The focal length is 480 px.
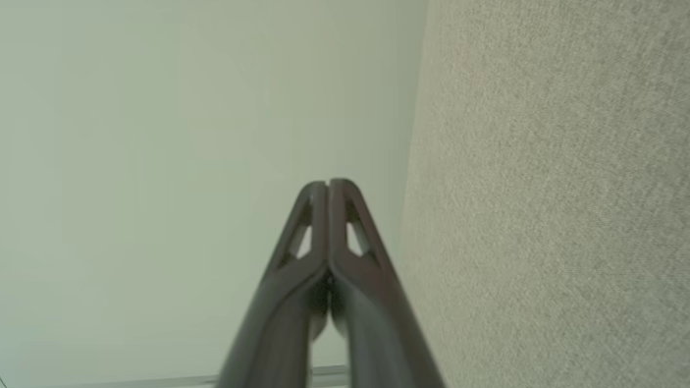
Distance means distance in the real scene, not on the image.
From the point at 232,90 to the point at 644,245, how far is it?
2.306 ft

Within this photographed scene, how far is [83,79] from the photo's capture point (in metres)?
0.746

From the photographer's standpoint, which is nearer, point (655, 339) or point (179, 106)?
point (655, 339)

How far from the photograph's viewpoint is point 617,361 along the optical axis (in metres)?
0.205

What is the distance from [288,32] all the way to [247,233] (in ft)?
1.391

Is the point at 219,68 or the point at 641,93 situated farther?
the point at 219,68

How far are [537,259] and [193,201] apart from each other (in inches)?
30.38

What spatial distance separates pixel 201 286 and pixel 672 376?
0.986 meters

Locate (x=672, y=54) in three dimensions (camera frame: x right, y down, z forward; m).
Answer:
(0.107, -0.046, 0.160)

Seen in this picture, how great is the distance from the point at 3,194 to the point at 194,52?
47.8cm

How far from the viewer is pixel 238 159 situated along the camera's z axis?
0.872m

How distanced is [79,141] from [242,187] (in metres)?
0.300

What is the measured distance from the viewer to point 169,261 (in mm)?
1004

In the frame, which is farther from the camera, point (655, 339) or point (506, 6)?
point (506, 6)

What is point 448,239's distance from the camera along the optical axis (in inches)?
15.16

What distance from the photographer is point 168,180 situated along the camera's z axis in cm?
88.2

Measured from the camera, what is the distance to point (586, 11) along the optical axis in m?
0.197

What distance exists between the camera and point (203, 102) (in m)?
0.797

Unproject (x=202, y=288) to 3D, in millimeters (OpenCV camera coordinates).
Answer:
(-315, 207, 1060)

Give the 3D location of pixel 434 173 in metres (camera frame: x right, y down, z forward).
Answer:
(0.075, -0.018, 0.418)

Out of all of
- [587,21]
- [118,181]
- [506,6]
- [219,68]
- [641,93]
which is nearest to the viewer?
[641,93]

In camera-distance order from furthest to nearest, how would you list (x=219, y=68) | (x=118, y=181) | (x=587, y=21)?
1. (x=118, y=181)
2. (x=219, y=68)
3. (x=587, y=21)

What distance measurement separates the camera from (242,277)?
1.054 meters
